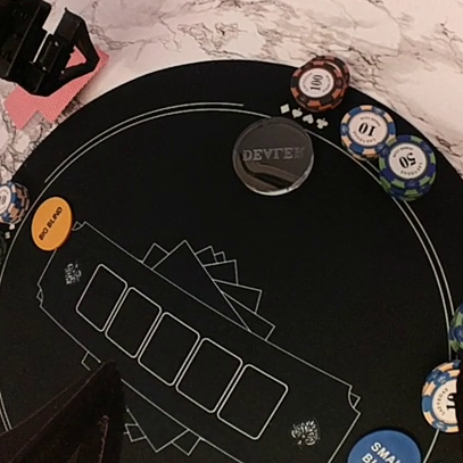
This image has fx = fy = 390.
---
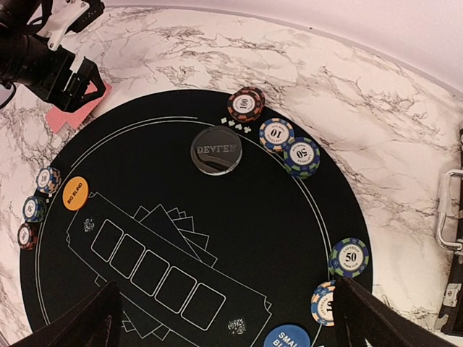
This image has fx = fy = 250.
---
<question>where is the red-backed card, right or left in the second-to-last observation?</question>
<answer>left</answer>
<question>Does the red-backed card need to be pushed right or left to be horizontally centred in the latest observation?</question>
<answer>right</answer>
